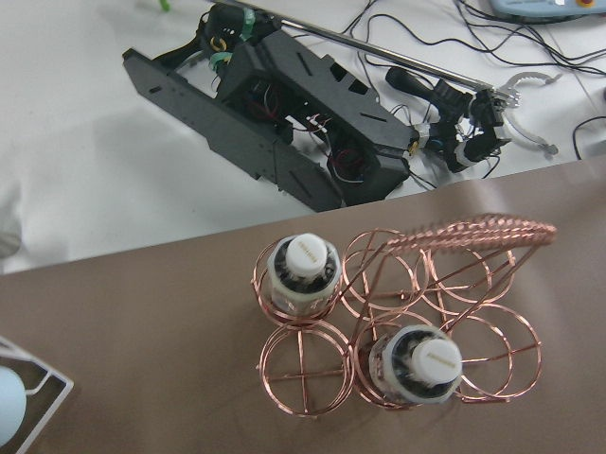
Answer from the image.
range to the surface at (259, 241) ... 558 mm
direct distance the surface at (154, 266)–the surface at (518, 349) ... 450 mm
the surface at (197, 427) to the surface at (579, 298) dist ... 479 mm
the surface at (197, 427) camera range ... 462 mm
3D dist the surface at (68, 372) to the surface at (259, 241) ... 259 mm
